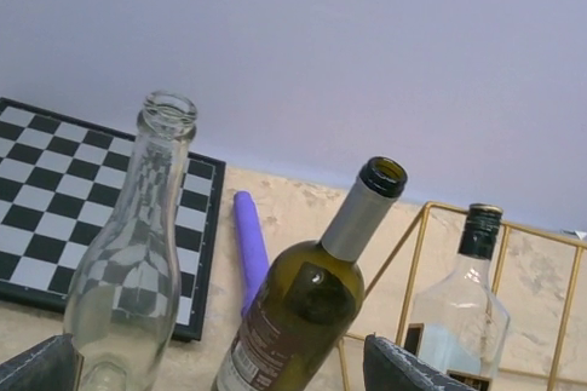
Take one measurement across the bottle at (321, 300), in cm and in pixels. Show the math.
True size: about 7.0 cm
Edges: (267, 272), (353, 318)
Size in the image = sqrt((353 - 267)^2 + (318 - 272)^2) = 98 px
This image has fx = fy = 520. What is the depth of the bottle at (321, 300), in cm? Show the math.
Depth = focal length * true size / size in the image = 520 * 7.0 / 98 = 37.1 cm
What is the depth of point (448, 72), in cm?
73.7
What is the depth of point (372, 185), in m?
0.309
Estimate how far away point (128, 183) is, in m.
0.298
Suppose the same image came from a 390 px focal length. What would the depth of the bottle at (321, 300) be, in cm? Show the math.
Depth = focal length * true size / size in the image = 390 * 7.0 / 98 = 27.9 cm
